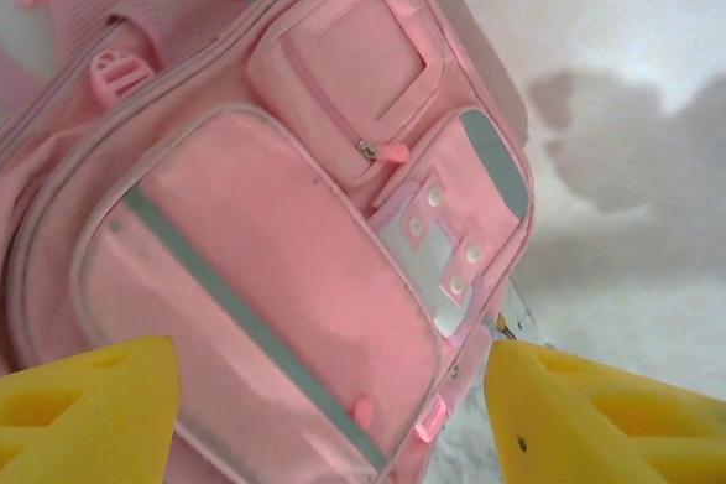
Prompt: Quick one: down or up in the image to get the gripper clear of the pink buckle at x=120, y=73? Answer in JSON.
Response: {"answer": "down"}

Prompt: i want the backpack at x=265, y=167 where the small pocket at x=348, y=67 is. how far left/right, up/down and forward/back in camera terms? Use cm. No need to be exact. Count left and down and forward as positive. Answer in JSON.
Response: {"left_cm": -5, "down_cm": -7, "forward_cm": 6}

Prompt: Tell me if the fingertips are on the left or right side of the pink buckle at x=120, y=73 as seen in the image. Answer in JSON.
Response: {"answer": "right"}

